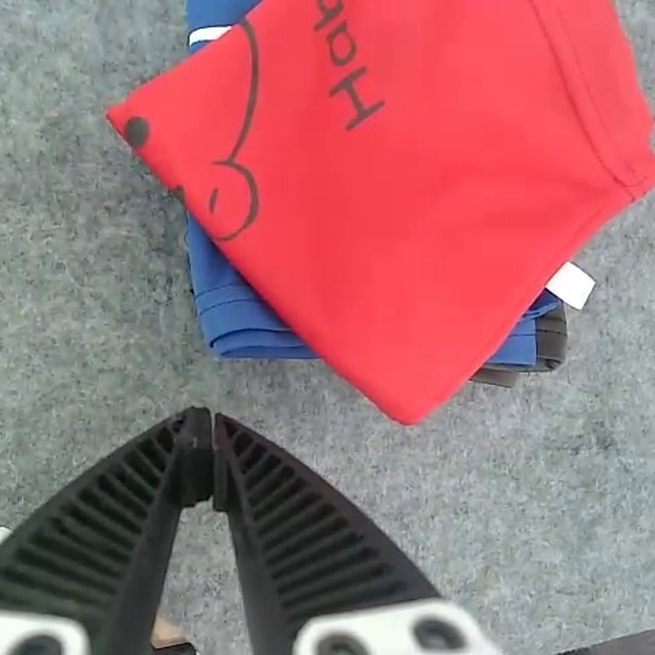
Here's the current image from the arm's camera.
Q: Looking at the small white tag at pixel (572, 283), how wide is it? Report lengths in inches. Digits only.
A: 0.6
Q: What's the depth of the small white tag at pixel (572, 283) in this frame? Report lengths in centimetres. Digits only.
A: 23.0
